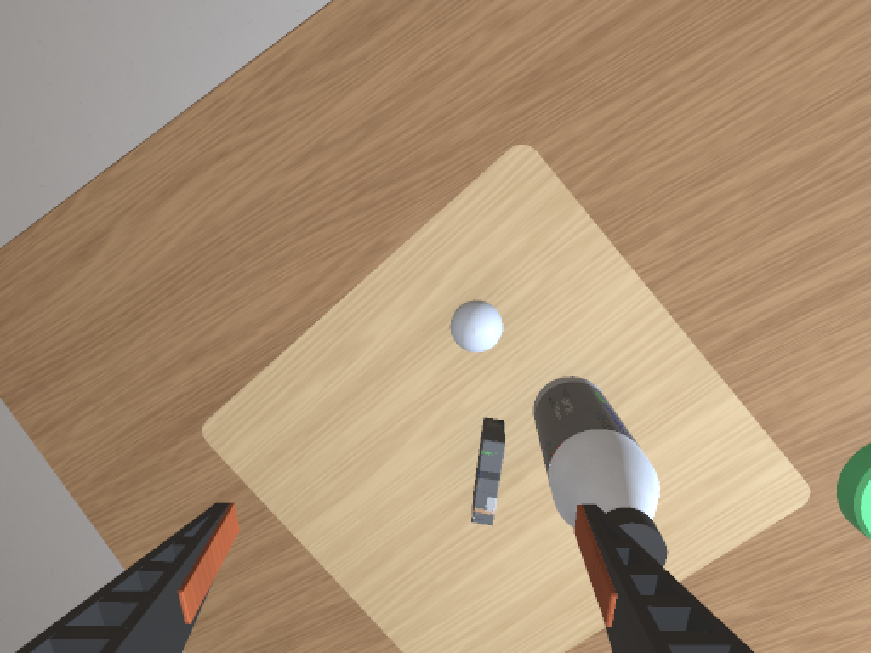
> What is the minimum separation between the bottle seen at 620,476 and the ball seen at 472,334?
56 mm
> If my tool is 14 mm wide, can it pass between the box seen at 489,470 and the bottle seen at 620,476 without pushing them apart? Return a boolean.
True
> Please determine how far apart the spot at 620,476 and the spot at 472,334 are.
144 mm
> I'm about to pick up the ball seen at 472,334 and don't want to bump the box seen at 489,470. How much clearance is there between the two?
61 mm
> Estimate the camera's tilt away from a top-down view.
13 deg
